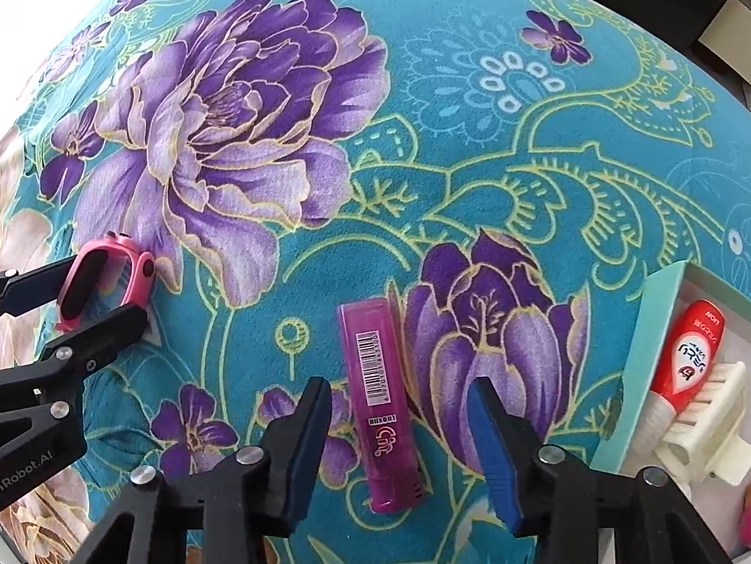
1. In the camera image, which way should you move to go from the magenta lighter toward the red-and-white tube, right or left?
Right.
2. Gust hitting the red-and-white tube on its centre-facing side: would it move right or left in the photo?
Right.
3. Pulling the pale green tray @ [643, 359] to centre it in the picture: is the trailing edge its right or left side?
Right.
